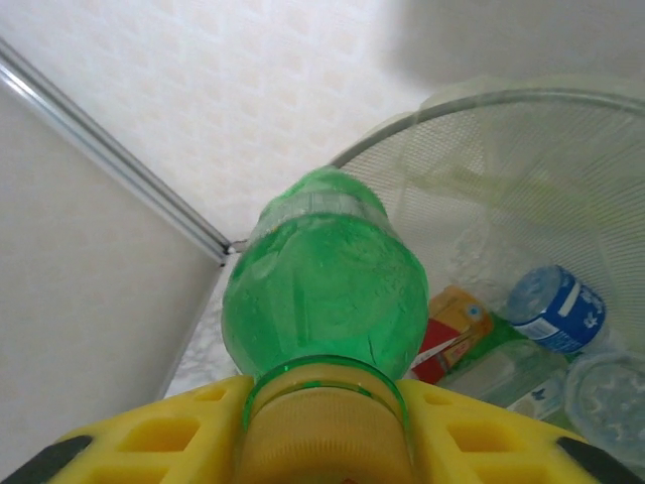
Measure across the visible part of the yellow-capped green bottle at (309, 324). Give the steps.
Real span ≈ 5.3 cm
Edge pixels: (223, 324), (425, 326)
Span in the image = √((425 − 223)² + (326 − 324)²) = 202 px
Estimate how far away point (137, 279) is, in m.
0.716
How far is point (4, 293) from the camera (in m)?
0.548
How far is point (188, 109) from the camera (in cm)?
53.4
